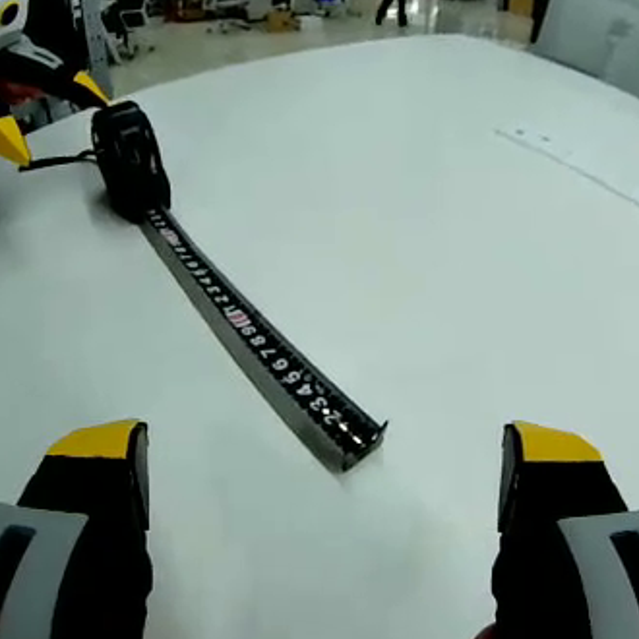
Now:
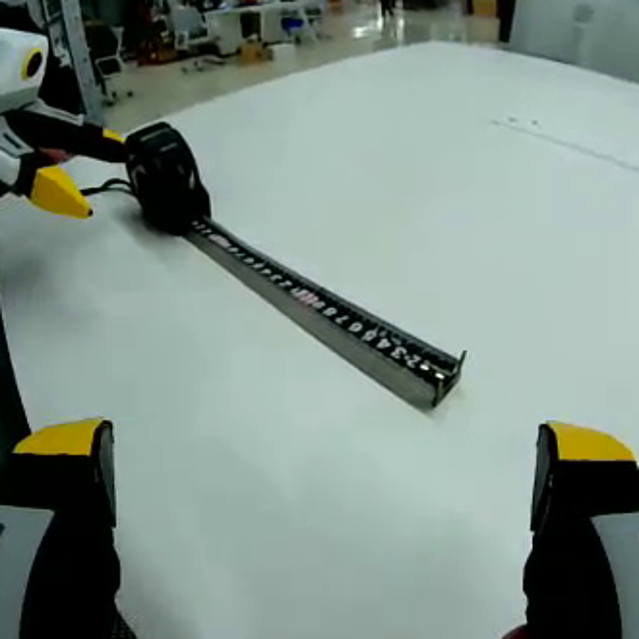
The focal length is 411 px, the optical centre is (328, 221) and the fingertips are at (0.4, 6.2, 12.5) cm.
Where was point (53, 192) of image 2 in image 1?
[4, 145]
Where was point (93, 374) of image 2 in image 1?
[30, 355]
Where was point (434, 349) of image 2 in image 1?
[357, 407]
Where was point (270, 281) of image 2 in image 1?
[206, 293]
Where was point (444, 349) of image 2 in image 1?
[371, 406]
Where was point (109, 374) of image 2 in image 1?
[43, 357]
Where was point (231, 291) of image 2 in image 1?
[170, 294]
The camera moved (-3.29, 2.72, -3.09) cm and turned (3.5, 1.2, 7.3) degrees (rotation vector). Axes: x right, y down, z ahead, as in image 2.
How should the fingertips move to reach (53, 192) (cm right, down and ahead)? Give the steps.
In image 1: (4, 145)
Lens distortion: too large to triangulate
Depth by eye: about 22.7 cm
Right of the camera: about -18.2 cm
Down from the camera: about -1.9 cm
Offset = (right, down, depth) - fingertips = (-18.2, -1.9, 22.7) - (0.4, 6.2, 12.5) = (-18.6, -8.1, 10.2) cm
Between the fingers? no
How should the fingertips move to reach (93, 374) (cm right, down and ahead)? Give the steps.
In image 1: (30, 355)
Lens distortion: too large to triangulate
Depth by eye: about 20.8 cm
Right of the camera: about -14.3 cm
Down from the camera: about 9.3 cm
Offset = (right, down, depth) - fingertips = (-14.3, 9.3, 20.8) - (0.4, 6.2, 12.5) = (-14.7, 3.1, 8.3) cm
Between the fingers? no
